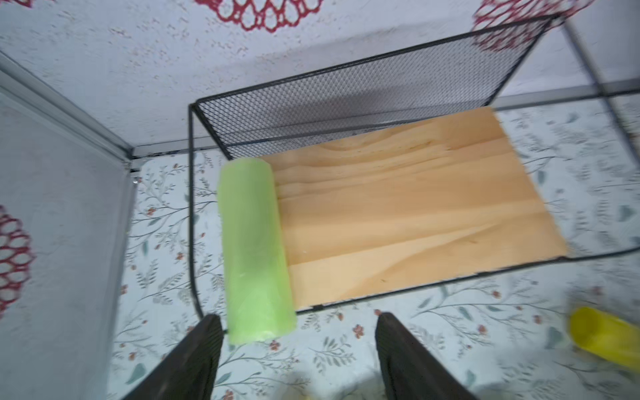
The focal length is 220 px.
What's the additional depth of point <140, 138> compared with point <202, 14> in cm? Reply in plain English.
Something like 20.0 centimetres.
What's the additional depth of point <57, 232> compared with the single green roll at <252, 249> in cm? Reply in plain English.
Something like 20.0 centimetres.
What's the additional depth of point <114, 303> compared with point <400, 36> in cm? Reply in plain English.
Something like 8.2 centimetres.
